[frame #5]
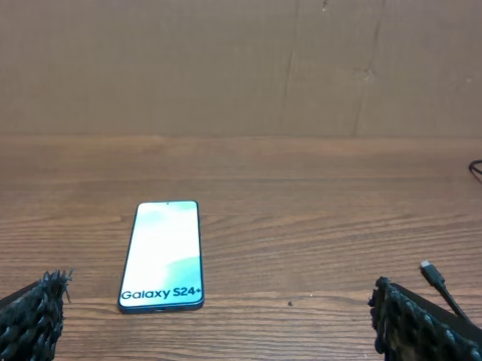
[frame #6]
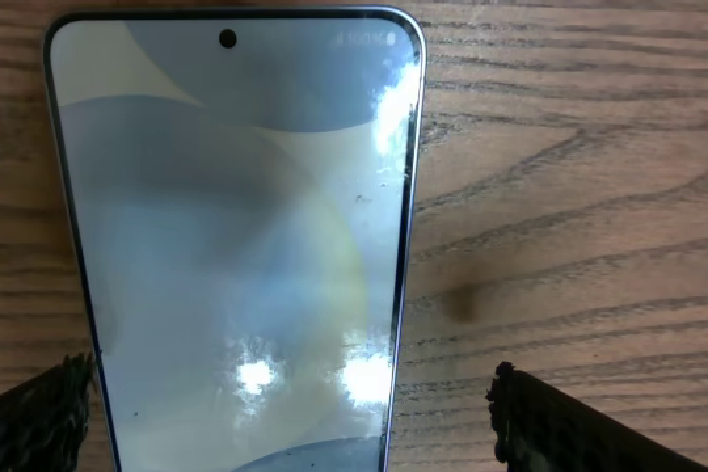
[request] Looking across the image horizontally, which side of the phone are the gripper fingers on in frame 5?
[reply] right
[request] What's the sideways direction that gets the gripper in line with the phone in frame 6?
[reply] left
